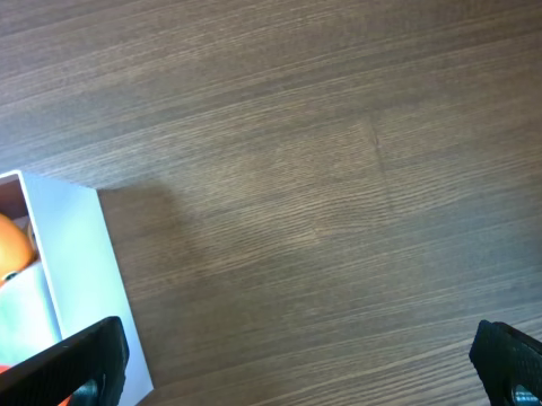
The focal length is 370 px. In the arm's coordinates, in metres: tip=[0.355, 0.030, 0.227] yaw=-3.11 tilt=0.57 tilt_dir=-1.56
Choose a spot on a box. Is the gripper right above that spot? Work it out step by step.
Box: at (59, 204)
Going straight down, the gripper lands at: (308, 276)
Error right in the picture ~ -0.188 m
Error up in the picture ~ 0.056 m
Picture right, in the arm's axes = (cos(yaw), sin(yaw)) = (cos(-3.11), sin(-3.11)) = (-1.000, -0.032)
Picture up, in the arm's axes = (-sin(yaw), cos(yaw)) = (0.032, -1.000)
Move = error right * picture right + error up * picture up = -0.188 * (-1.000, -0.032) + 0.056 * (0.032, -1.000) = (0.190, -0.050) m
New position = tip + move = (0.355, 0.030) + (0.190, -0.050) = (0.545, -0.020) m
Length of the move = sqrt(0.190**2 + (-0.050)**2) = 0.196 m
Lined up (within 0.02 m)? 0.196 >= 0.02, so no
